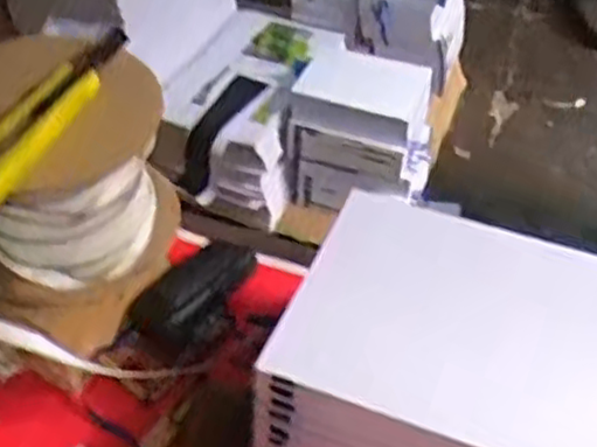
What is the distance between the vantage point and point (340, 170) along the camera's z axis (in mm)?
1648

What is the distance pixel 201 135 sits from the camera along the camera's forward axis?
1.607 m

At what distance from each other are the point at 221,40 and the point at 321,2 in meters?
0.299

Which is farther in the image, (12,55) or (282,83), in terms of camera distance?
(282,83)

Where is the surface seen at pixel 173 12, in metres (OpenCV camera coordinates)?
(-0.266, -0.453, 1.739)

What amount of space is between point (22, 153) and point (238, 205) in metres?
1.164

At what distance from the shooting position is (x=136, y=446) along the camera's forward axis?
0.571 m

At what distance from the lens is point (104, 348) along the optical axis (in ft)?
2.037

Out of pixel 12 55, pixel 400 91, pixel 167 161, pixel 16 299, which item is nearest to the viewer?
pixel 16 299

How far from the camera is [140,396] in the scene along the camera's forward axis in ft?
1.965

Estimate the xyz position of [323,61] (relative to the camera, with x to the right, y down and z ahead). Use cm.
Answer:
(5.4, -35.9, 176.5)

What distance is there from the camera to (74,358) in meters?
0.564

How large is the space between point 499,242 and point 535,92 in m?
1.832

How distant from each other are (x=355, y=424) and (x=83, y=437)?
21.1 cm

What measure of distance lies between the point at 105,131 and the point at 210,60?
4.096 ft

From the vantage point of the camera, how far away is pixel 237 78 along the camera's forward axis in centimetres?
175.6

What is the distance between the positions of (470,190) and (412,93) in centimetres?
38.5

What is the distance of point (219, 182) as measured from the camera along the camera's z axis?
1.637 meters

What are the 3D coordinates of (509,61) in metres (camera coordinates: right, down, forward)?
(0.646, -0.497, 2.387)

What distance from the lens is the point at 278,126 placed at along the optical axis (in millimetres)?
1612

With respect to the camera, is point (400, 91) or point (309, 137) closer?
point (309, 137)

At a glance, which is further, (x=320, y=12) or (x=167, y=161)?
(x=320, y=12)

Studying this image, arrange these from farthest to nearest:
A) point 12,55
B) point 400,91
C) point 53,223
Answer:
point 400,91, point 12,55, point 53,223
